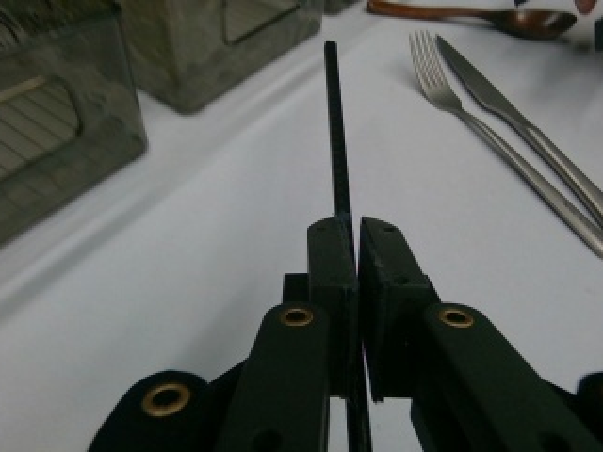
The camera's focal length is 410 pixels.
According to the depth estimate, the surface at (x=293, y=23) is 28.6 centimeters from the camera.
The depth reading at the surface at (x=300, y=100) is 27.0 centimeters.
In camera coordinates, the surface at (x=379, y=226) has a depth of 10.1 centimeters.
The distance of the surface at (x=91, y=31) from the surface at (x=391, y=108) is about 18.1 centimeters.
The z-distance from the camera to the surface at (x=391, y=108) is 27.4 centimeters.
